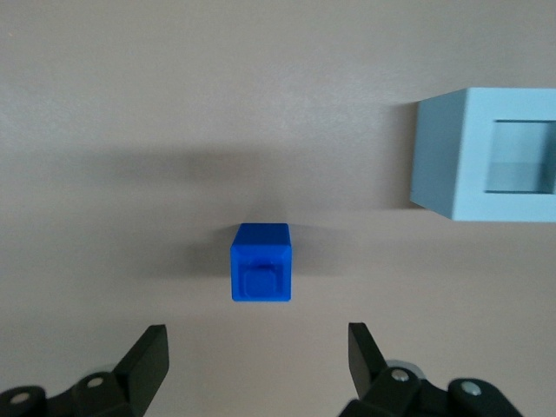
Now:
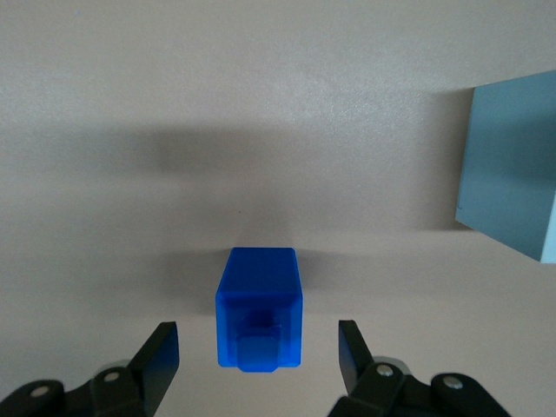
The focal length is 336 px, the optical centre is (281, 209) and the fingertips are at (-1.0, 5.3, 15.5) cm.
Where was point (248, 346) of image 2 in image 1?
[254, 278]
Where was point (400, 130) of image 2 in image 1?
[365, 133]
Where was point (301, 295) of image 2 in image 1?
[291, 247]
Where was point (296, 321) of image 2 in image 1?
[287, 265]
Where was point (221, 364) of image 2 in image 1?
[235, 298]
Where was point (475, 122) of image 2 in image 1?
[420, 127]
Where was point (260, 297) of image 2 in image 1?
[262, 248]
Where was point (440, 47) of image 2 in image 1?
[392, 72]
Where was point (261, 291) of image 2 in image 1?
[262, 244]
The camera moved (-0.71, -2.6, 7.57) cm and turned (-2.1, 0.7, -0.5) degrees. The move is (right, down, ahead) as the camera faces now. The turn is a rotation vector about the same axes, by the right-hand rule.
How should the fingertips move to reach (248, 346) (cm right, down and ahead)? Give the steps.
Same point in image 1: (254, 278)
Lens distortion: small
Corrected for the turn = (254, 278) rotated by (2.1, -0.7, 0.5) degrees = (250, 265)
Disparity in y = 265 - 346 = -81 px
Pixels from centre = 265 - 209 = 56 px
Depth = (focal length * move down - pixels from centre * move ahead) / disparity = (336 * (-2.6) - 56 * 7.57) / (-81) = (-873.6 - 423.92) / (-81) = -1297.52 / (-81) = 16.0 cm
Right of the camera = (x - centre x) * depth / focal length = (248 - 281) * 16.0 / 336 = -1.6 cm
Down from the camera = (y - centre y) * depth / focal length = (346 - 209) * 16.0 / 336 = 6.5 cm
Offset = (right, down, depth) - fingertips = (-1.6, 6.5, 16.0) - (-1.0, 5.3, 15.5) = (-0.6, 1.2, 0.5) cm
Between the fingers? maybe
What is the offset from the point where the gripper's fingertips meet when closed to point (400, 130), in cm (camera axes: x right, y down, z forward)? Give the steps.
Same point in image 1: (365, 133)
Lens distortion: small
Corrected for the turn = (365, 133) rotated by (2.1, -0.7, 0.5) degrees = (362, 121)
Disparity in x = 362 - 400 = -38 px
Pixels from centre = 362 - 281 = 81 px
Depth = (focal length * move right - pixels from centre * move ahead) / disparity = (336 * (-0.71) - 81 * 7.57) / (-38) = (-238.56 - 613.17) / (-38) = -851.73 / (-38) = 22.4 cm
Right of the camera = (x - centre x) * depth / focal length = (400 - 281) * 22.4 / 336 = 7.9 cm
Down from the camera = (y - centre y) * depth / focal length = (130 - 209) * 22.4 / 336 = -5.3 cm
Offset = (right, down, depth) - fingertips = (7.9, -5.3, 22.4) - (-1.0, 5.3, 15.5) = (8.9, -10.6, 6.9) cm
Between the fingers? no
